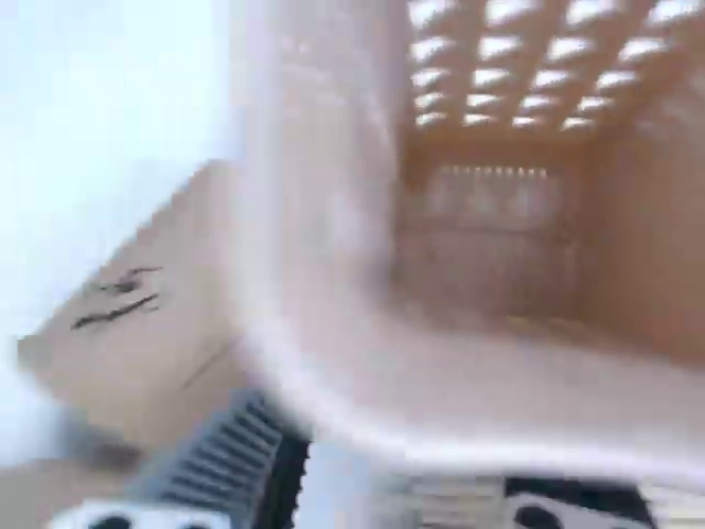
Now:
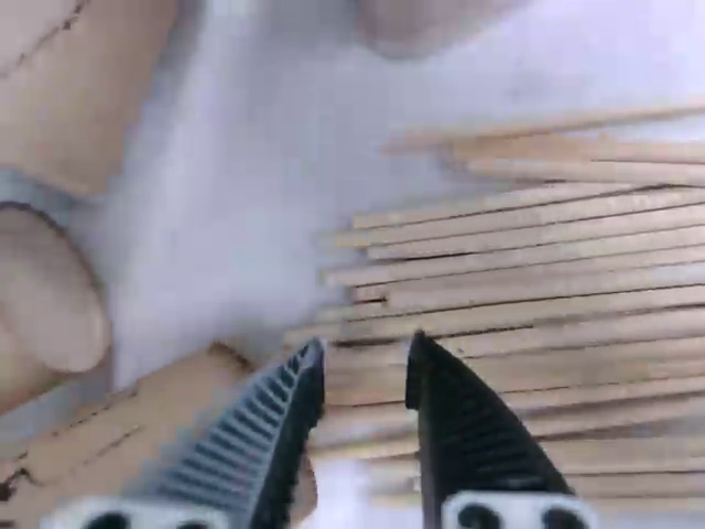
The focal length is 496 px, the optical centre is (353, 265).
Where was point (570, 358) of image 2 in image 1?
out of view
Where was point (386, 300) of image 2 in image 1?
out of view
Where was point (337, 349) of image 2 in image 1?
out of view
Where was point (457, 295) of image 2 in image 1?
out of view
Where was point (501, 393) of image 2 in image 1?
out of view
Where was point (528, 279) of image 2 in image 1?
out of view
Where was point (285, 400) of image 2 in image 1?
on the gripper
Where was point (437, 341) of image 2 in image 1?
out of view
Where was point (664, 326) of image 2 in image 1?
out of view
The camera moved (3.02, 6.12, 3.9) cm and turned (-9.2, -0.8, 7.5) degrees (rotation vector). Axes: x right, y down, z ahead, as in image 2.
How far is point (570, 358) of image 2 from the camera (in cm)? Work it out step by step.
Match in image 1: out of view, so can't triangulate
Depth by eye ≈ 14.5 cm
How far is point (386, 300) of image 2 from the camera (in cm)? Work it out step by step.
Match in image 1: out of view, so can't triangulate
Depth by eye ≈ 15.4 cm
